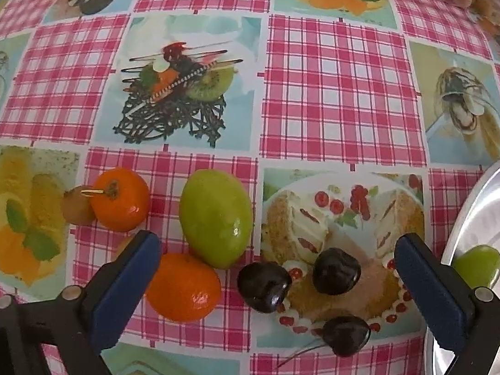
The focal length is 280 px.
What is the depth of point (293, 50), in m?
0.207
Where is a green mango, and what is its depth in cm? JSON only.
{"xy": [215, 207], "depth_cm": 13.4}
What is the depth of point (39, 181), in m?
0.156
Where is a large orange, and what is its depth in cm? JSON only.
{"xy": [184, 289], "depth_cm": 11.9}
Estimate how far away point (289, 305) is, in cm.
15.0
